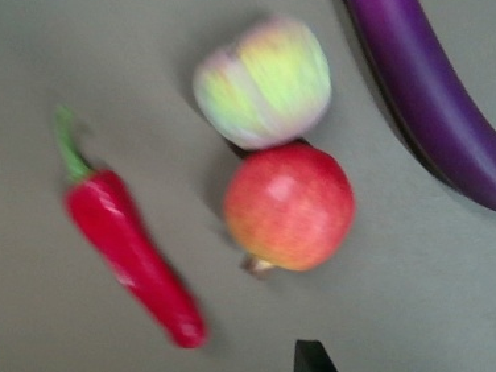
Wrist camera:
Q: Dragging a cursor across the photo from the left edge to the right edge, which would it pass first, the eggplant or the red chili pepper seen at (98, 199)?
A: The red chili pepper
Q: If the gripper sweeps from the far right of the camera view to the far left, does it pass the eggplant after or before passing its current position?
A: Before
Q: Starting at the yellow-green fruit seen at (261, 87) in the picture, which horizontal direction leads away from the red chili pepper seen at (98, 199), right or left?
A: Right
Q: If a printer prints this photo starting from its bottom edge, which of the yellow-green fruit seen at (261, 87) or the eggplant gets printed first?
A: The eggplant
